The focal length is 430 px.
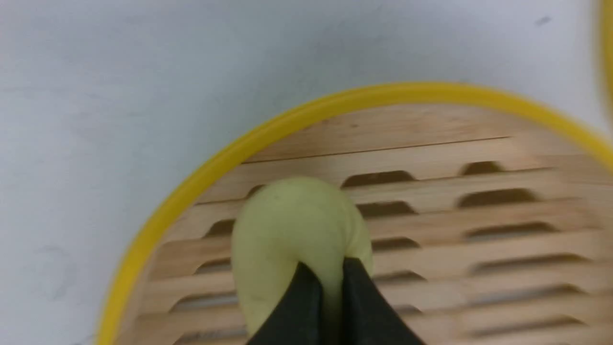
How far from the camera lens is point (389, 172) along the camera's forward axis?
0.18 m

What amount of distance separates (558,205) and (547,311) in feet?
0.16

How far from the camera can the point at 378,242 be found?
18.5cm

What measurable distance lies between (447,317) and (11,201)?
0.20 meters

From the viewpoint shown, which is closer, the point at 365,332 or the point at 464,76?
the point at 365,332

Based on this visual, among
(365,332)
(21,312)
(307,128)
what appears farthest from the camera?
(21,312)

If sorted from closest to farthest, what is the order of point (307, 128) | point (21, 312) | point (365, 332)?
point (365, 332) < point (307, 128) < point (21, 312)

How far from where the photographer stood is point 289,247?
12.0 centimetres

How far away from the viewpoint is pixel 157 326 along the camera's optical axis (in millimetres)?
174

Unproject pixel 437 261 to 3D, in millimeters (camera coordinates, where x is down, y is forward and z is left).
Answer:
(36, 188, -56)

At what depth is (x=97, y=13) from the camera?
19.2 centimetres

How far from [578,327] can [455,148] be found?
99 millimetres

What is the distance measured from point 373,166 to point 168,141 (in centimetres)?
9.5

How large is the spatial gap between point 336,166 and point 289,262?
6.7 centimetres

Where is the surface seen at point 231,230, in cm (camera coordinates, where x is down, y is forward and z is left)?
(2.1, 17.5, 3.1)

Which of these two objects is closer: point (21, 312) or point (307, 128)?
point (307, 128)

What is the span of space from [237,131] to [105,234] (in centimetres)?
7.7

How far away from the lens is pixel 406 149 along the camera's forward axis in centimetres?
18.1

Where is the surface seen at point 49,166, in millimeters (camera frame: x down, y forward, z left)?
(-5, 196, 117)

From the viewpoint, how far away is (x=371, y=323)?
8.3 centimetres

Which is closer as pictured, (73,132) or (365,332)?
(365,332)

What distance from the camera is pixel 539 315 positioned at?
192mm

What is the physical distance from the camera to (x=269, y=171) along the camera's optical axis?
176mm
